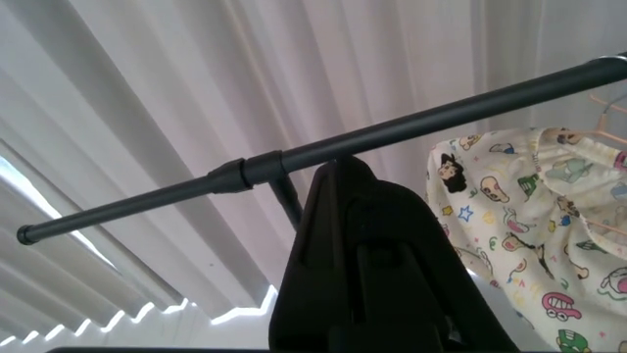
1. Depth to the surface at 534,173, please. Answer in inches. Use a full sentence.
The camera sees the surface at 534,173 at a depth of 16.7 in.
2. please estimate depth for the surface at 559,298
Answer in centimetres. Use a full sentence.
From where the picture was taken, the surface at 559,298 is about 52.1 cm away.
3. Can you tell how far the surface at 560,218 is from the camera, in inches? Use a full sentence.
Along the camera's viewing axis, the surface at 560,218 is 16.6 in out.
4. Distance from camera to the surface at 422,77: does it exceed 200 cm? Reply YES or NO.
NO.
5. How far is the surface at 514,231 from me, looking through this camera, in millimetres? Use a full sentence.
The distance between the lens and the surface at 514,231 is 514 mm.
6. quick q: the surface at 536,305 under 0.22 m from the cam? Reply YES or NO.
NO.
